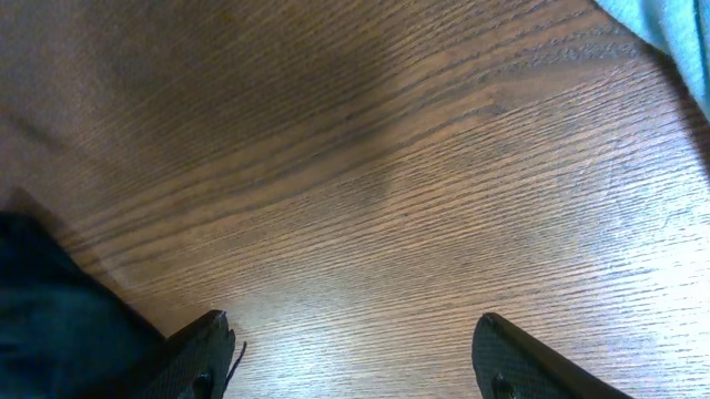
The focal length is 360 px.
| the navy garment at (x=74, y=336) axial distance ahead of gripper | 3.7 in |
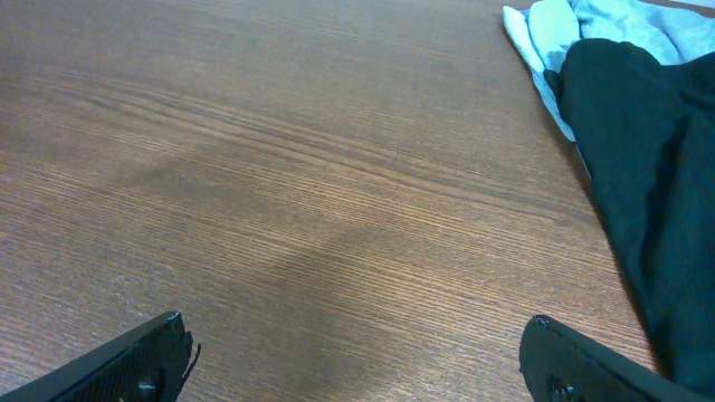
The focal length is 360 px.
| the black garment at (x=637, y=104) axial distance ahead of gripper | 8.6 in |
